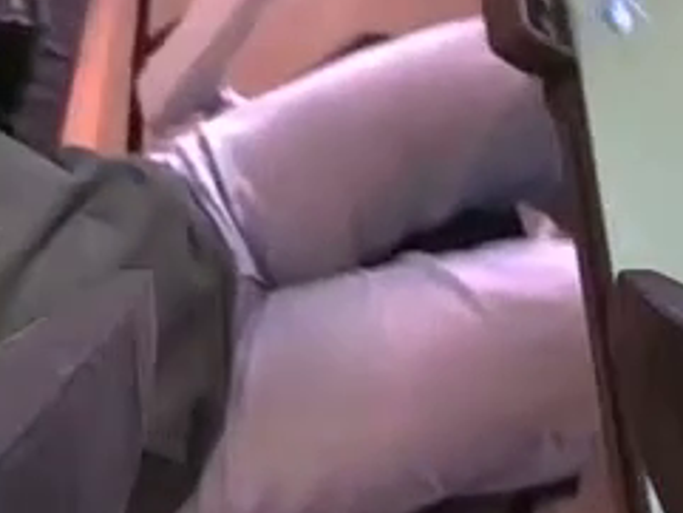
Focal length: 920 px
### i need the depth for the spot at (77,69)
107.8 inches from the camera.

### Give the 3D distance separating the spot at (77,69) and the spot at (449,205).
I get 83.3 inches.

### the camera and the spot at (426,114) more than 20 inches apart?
yes

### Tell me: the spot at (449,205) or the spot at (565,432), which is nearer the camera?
The spot at (565,432) is closer to the camera.

